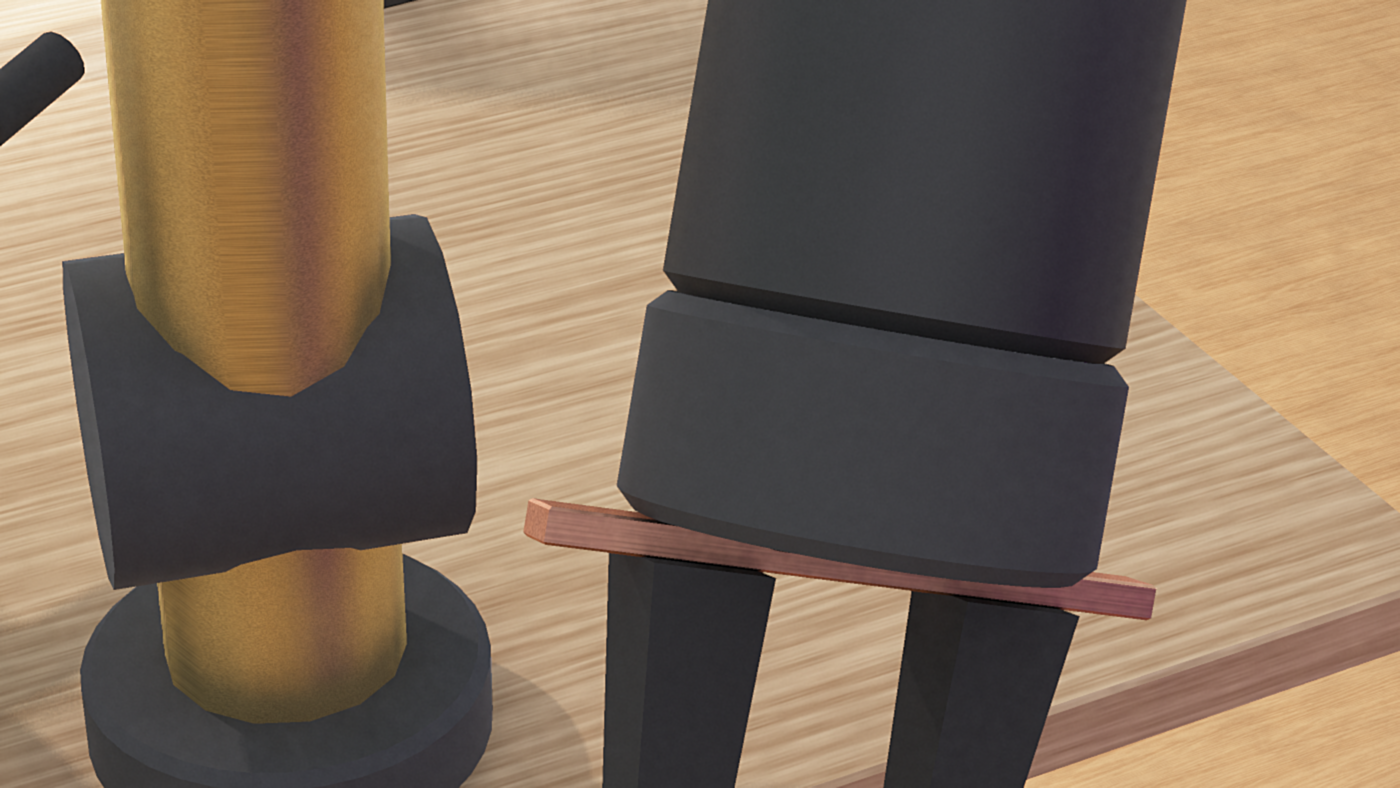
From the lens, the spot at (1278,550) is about 114.2 cm away.
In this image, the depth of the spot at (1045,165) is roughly 46.2 cm.
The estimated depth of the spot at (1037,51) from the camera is 45.9 cm.
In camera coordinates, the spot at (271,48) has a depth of 85.0 cm.
